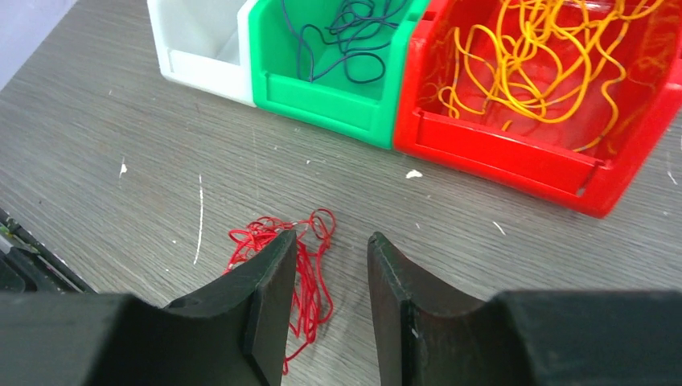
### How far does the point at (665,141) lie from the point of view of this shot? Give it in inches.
7.9 in

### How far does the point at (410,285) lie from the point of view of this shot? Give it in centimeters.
8.6 cm

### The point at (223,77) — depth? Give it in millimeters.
284 mm

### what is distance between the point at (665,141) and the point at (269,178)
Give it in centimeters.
25.8 cm

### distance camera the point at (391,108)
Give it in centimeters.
21.0 cm

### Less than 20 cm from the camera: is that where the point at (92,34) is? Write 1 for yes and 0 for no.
0

